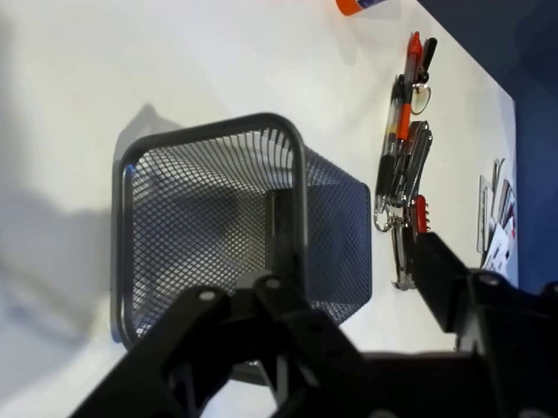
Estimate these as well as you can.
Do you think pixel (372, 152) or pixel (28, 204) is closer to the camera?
pixel (28, 204)

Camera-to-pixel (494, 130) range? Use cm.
63.0

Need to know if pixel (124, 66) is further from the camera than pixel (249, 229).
no

